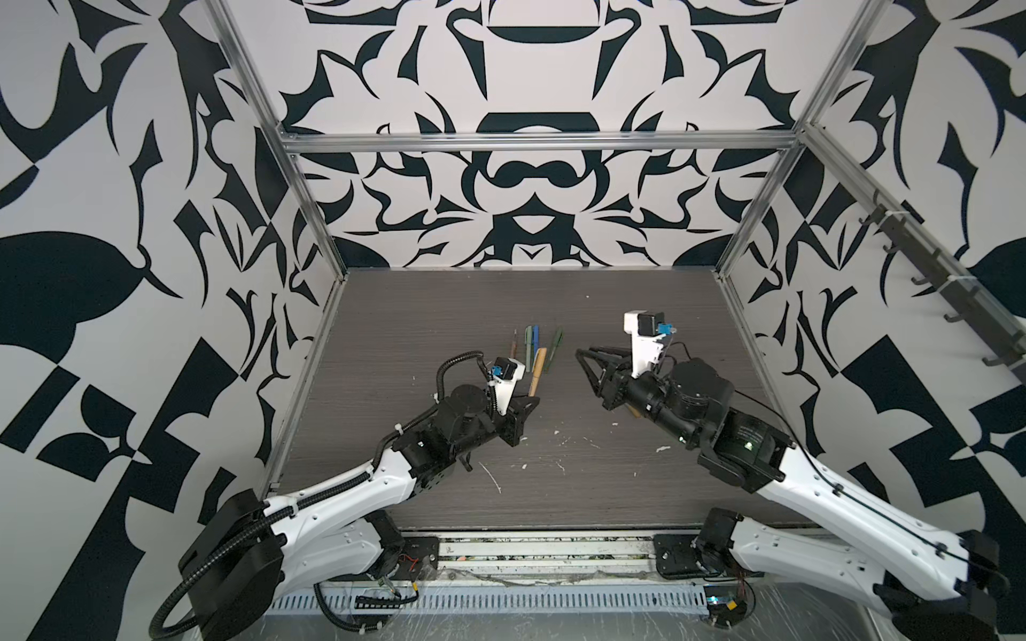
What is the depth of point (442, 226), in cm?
116.1
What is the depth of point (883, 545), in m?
0.423
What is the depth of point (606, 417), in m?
0.939
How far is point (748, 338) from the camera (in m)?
1.144
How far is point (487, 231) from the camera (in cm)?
118.5
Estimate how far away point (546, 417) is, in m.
0.934
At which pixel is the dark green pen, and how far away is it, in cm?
(556, 342), 106.5 cm
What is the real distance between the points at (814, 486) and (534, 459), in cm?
52.5
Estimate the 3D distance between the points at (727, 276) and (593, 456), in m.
0.788
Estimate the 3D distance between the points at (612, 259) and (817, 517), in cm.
91.8
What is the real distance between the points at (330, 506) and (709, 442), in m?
0.458
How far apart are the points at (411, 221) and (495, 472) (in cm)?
71.6
